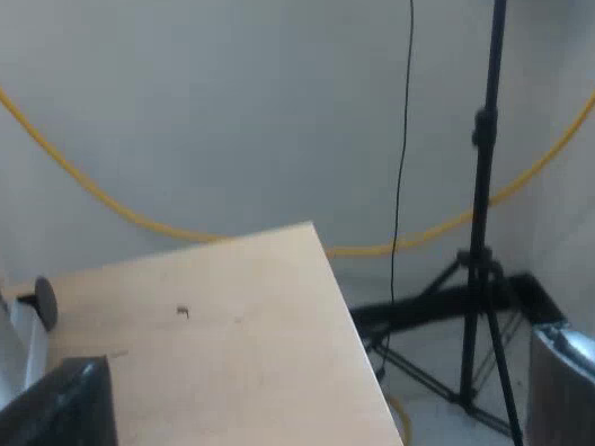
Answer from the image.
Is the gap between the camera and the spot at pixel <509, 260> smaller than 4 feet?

No

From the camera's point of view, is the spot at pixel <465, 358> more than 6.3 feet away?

No

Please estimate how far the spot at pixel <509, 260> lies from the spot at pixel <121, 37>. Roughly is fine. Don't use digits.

Three feet

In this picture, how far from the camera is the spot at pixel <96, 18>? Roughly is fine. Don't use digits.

Four feet

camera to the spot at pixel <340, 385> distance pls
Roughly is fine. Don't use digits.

Two feet

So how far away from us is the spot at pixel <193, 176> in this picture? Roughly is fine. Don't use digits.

Four feet

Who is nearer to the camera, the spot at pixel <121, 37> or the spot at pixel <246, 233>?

The spot at pixel <121, 37>

